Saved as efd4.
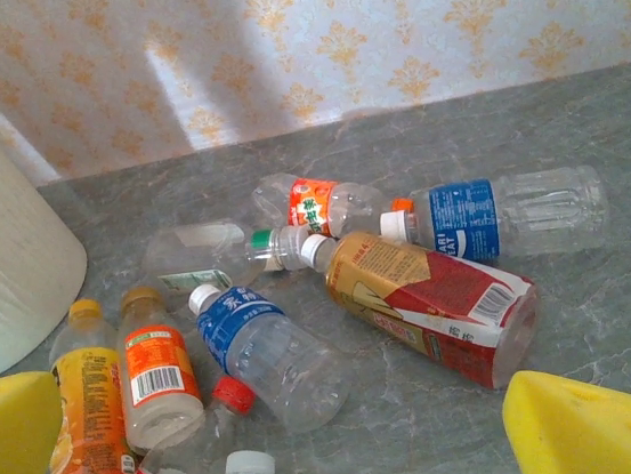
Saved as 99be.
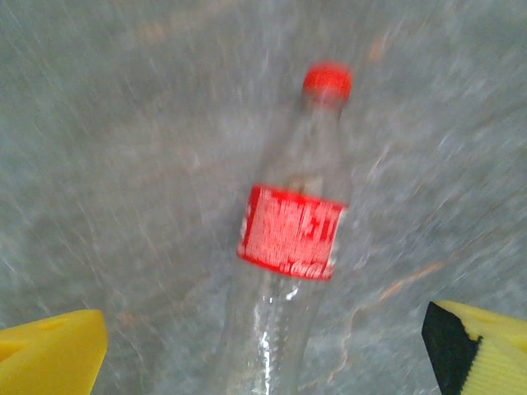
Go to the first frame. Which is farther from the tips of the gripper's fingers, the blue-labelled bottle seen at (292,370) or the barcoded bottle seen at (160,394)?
The barcoded bottle

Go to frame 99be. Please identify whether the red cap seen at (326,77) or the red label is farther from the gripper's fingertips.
The red cap

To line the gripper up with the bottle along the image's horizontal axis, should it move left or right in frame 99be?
Right

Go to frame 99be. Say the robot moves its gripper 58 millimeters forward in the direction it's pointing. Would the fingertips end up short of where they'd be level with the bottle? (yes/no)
Yes

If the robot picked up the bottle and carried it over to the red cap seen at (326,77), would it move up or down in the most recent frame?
Up

